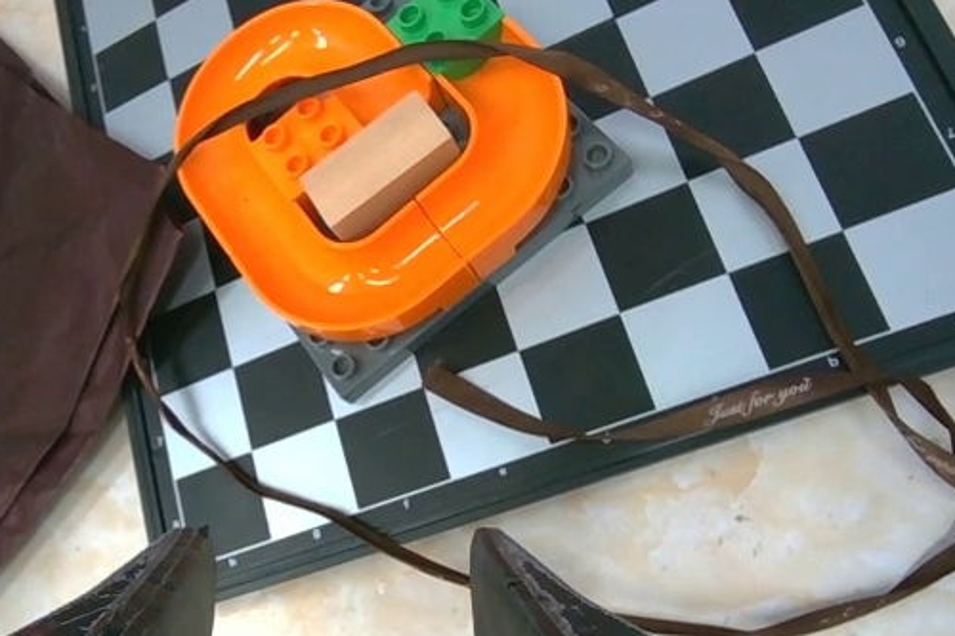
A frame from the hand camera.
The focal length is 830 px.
the chessboard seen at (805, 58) lateral displacement from the jaws (centimeters; use signs: + is right): 15
the thin brown ribbon side relative to gripper (left/right): right
axial distance tip to the thin brown ribbon (centimeters): 9
the chessboard along-axis offset from the jaw tips (centimeters): 19
